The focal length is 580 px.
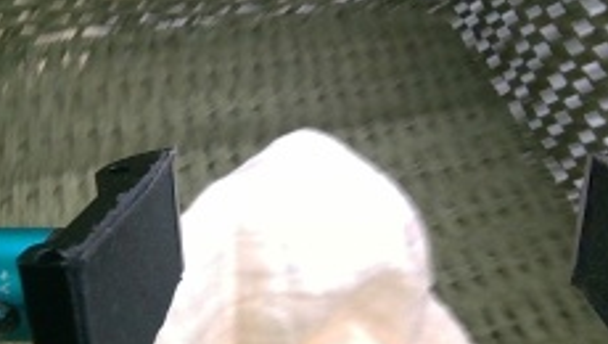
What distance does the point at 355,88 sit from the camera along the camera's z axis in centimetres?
27.7

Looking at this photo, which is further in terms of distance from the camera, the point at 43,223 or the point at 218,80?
the point at 218,80

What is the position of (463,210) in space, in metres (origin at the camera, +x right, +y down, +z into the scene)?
(0.067, 0.016, 0.237)

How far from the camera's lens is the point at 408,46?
0.297 metres

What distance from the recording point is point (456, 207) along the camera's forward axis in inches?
9.36

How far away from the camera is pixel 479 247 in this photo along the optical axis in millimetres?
227

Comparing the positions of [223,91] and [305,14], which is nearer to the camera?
[223,91]

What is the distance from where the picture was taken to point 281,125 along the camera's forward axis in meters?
0.260

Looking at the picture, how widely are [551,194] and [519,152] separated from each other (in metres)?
0.024

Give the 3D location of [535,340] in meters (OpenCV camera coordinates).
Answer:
(0.084, 0.061, 0.207)

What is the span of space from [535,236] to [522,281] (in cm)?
2.3

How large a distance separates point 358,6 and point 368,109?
2.90 inches

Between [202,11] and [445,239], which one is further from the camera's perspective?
[202,11]

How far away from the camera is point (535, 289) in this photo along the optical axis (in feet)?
0.716

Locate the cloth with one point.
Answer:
(315,305)

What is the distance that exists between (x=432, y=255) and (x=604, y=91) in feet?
0.296

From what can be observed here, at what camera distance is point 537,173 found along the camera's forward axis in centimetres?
25.0

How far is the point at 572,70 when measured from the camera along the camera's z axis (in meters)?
0.228
